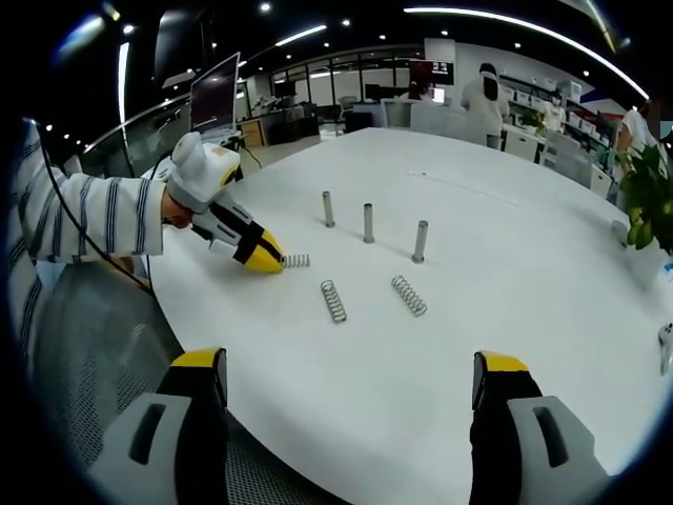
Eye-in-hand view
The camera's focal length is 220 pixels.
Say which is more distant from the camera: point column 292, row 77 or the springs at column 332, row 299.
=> point column 292, row 77
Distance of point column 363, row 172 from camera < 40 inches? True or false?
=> True.
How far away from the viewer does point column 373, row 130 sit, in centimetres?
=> 101.0
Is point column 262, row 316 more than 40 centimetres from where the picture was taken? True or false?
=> False.
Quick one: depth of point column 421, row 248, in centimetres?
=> 26.8
